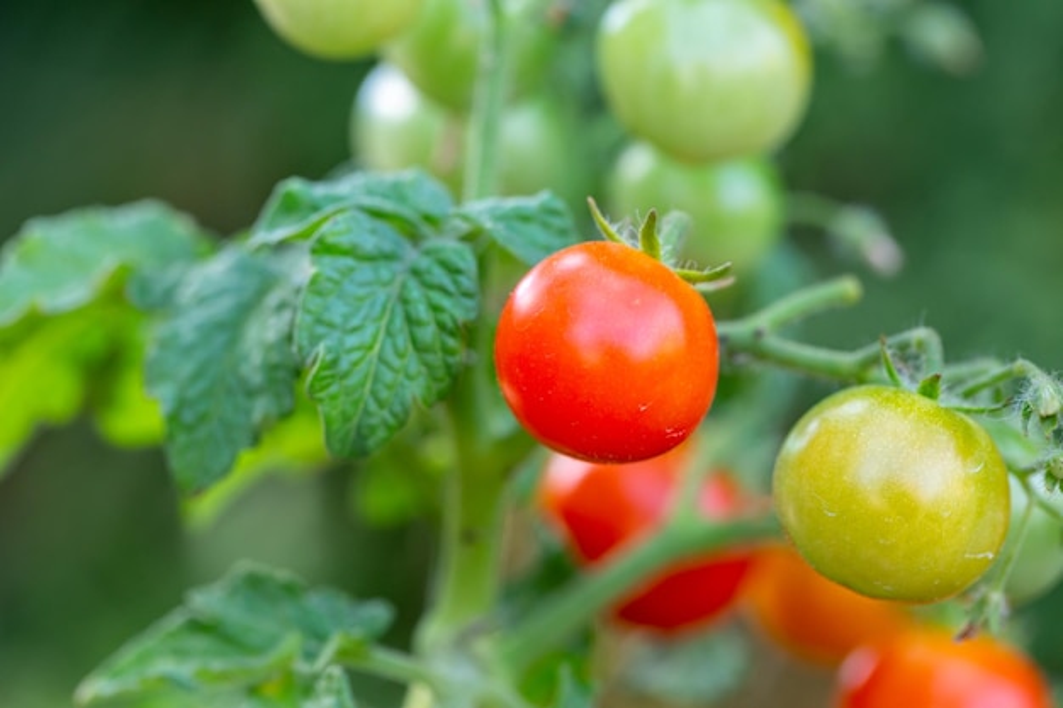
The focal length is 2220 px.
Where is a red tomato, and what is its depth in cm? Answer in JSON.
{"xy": [607, 354], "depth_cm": 28.5}
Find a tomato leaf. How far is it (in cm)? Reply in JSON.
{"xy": [381, 326], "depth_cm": 31.2}
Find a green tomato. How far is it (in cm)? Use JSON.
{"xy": [892, 494], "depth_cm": 28.9}
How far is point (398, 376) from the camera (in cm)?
30.9
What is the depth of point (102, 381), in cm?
41.0
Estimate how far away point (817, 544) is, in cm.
29.6
